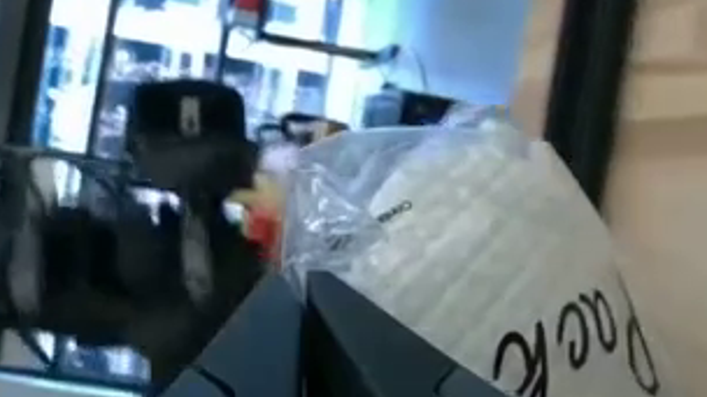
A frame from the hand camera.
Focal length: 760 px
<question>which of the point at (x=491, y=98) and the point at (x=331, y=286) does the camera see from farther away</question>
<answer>The point at (x=491, y=98)</answer>
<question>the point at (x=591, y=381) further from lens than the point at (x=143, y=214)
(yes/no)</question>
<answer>No</answer>
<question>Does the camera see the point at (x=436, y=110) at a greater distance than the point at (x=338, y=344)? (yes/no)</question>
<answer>Yes</answer>
